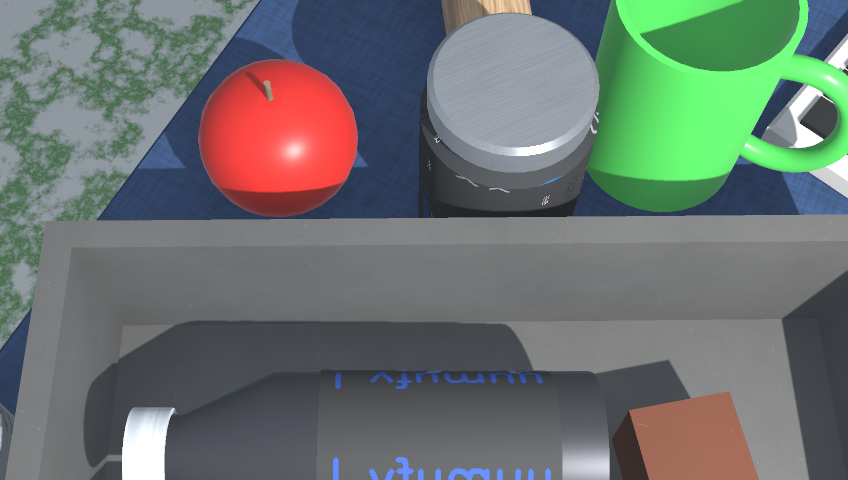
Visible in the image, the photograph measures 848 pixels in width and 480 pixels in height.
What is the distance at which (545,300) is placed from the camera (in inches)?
16.29

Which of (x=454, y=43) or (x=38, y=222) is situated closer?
(x=454, y=43)

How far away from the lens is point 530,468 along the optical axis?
337mm

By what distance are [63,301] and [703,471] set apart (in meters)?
0.22

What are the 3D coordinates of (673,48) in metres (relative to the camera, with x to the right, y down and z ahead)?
(0.107, -0.083, 0.463)

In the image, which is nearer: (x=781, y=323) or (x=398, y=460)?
(x=398, y=460)

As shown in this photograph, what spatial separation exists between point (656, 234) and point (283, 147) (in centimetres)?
14.3

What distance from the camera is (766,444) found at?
41.2cm

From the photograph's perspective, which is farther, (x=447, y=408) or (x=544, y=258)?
(x=544, y=258)

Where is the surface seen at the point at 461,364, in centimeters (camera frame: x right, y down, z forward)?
(1.5, 4.9, 42.5)

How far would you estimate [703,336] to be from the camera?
431mm

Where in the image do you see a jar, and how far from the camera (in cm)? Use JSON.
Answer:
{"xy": [506, 120], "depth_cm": 35.6}

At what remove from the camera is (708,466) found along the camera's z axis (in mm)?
370

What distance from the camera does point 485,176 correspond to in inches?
14.45

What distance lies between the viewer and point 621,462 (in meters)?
0.40

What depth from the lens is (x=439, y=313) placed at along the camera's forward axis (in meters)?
0.42

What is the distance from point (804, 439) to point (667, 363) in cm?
5.8

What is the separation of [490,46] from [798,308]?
16.6 centimetres
